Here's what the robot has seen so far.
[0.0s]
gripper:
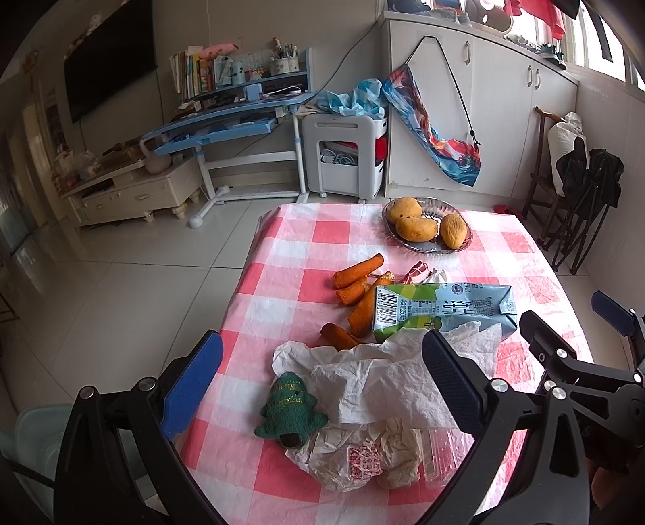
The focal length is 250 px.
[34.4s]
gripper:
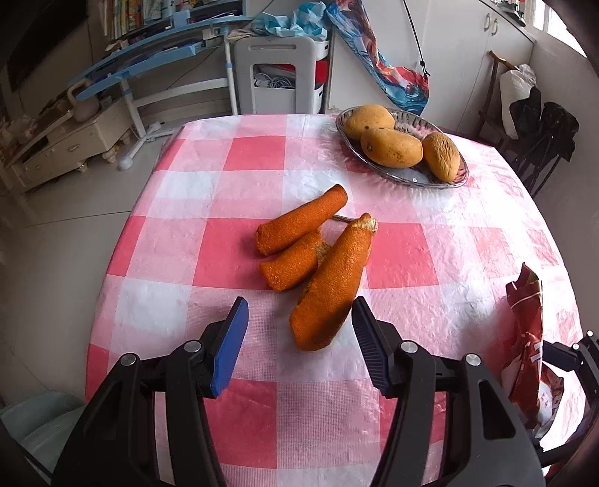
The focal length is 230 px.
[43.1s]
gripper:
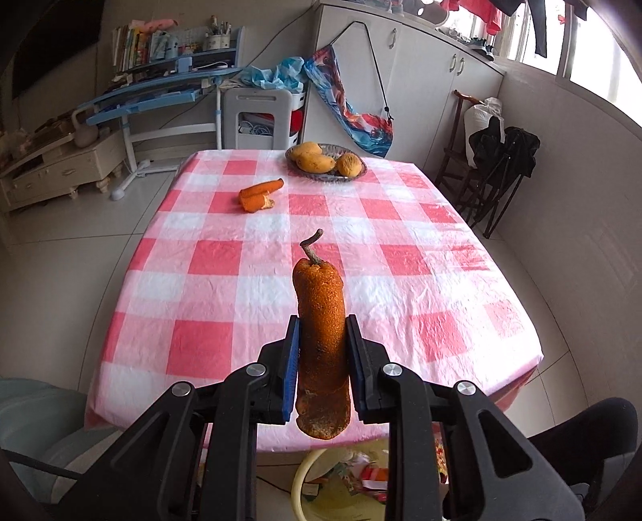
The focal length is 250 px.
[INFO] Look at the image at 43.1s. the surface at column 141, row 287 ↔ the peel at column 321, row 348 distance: 20.9 cm
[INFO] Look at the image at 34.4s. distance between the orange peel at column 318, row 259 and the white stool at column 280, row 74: 97.9 cm
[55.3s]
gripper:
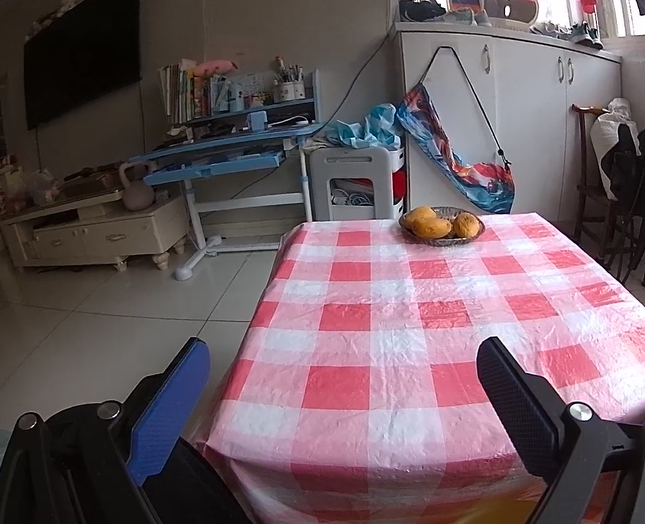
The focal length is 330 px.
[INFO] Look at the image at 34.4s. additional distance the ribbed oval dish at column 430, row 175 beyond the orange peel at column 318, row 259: 6.7 cm
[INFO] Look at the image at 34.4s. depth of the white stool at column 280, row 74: 78.6 cm
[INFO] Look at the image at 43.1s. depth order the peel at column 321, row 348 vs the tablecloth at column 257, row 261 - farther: The tablecloth
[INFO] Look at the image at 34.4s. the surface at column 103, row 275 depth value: 57.3 cm
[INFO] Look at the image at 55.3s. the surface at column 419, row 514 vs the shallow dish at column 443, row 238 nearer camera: The surface at column 419, row 514
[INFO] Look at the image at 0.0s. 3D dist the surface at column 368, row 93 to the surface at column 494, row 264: 91.8 cm
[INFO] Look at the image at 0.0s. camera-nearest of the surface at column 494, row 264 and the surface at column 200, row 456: The surface at column 200, row 456
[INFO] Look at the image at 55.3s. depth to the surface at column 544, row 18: 113.4 cm
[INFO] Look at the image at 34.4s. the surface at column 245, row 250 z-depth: 14.9 cm
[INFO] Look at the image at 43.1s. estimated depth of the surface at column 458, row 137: 120.5 cm
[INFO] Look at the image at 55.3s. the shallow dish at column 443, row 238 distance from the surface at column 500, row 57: 111.1 cm
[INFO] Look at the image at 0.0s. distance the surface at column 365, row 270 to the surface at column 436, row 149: 97.4 cm
